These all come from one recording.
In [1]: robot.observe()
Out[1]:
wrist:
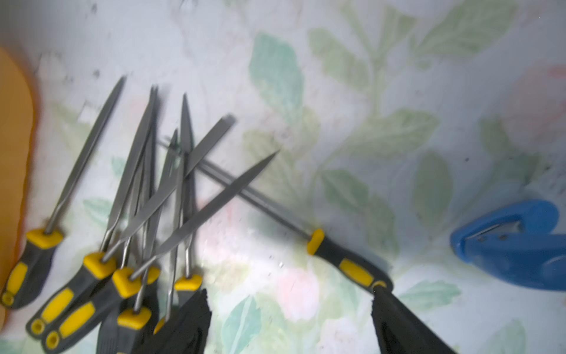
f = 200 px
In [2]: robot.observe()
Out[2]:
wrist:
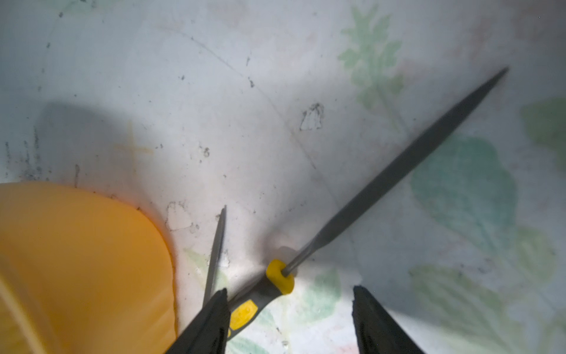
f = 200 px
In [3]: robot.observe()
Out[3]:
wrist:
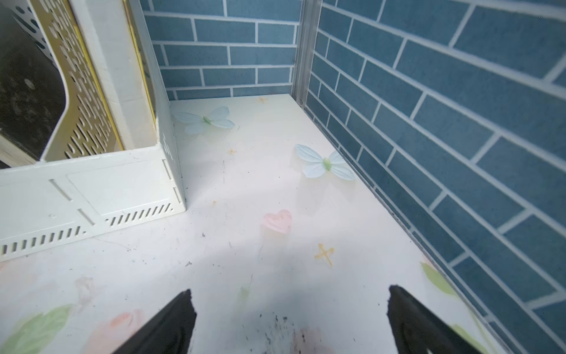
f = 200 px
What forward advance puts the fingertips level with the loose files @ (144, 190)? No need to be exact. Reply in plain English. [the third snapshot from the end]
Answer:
The approach depth from the fingertips to the loose files @ (144, 190) is about 56 millimetres.
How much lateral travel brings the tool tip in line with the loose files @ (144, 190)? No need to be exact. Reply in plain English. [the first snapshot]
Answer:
The sideways correction needed to align the end effector with the loose files @ (144, 190) is 97 millimetres left.
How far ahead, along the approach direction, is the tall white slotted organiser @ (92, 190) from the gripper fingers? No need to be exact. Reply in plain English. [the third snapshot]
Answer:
Only counting the approach direction, the tall white slotted organiser @ (92, 190) is forward of the fingertip plane by 97 millimetres.
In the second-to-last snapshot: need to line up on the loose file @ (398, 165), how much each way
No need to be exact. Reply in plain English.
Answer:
The lateral and vertical move bringing the gripper in line with the loose file @ (398, 165) is 48 millimetres right and 56 millimetres up.
